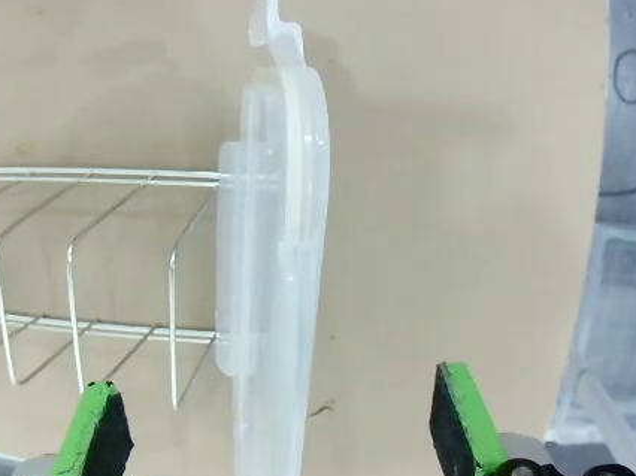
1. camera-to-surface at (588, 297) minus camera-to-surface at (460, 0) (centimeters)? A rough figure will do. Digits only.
92
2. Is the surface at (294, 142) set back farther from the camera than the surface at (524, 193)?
No.
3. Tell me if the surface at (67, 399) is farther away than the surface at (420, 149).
Yes.
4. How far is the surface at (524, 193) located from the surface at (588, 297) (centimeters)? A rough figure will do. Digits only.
105
